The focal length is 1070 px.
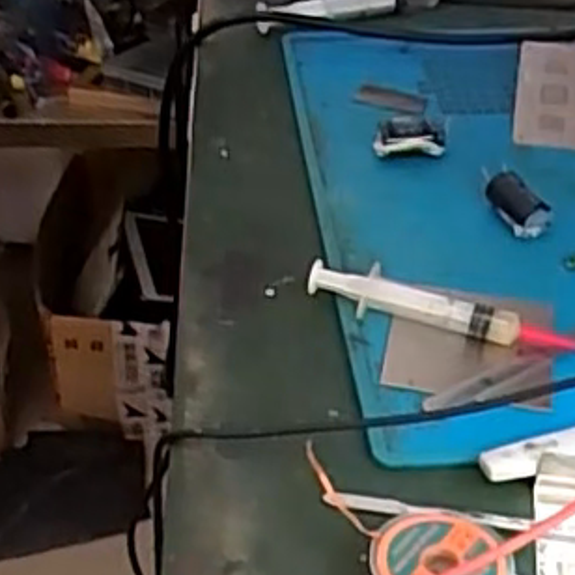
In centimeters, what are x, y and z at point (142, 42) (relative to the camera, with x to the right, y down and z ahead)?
(-15.3, -25.7, 114.4)

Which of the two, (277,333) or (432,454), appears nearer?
(432,454)

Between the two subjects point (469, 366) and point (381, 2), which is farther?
point (381, 2)

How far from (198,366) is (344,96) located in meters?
0.230

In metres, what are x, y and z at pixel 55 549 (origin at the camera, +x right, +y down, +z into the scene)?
(-0.278, 0.314, 1.257)

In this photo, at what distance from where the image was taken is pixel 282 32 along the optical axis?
0.652 metres

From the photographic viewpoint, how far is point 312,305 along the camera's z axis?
46.7 cm

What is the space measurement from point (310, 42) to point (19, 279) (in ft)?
3.241

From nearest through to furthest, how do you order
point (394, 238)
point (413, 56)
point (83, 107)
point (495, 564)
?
point (495, 564) → point (394, 238) → point (413, 56) → point (83, 107)

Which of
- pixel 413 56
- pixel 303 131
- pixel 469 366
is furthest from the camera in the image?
pixel 413 56

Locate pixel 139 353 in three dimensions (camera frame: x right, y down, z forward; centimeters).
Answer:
(-18.4, 8.2, 132.0)

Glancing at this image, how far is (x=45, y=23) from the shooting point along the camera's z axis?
1100 mm

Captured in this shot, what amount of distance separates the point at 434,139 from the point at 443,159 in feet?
0.038

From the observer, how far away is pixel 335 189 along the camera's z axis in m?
0.537

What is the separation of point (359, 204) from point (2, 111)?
0.616 metres

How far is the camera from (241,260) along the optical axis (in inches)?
19.86

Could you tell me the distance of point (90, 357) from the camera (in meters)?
1.328

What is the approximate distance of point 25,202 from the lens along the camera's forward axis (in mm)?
1710

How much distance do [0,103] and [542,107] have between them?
628mm

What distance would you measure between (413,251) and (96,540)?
85.7 cm

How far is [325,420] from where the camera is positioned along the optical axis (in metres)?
0.400

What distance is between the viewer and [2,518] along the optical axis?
128.5 centimetres
